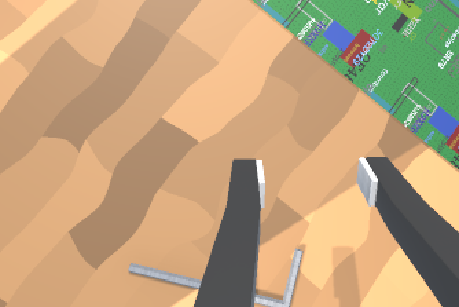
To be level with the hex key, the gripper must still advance 0.02 m.
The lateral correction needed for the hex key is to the left.
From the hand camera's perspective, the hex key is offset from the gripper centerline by 0.07 m down.
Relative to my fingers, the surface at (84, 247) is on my left.
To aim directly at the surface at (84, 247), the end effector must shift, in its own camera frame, down.
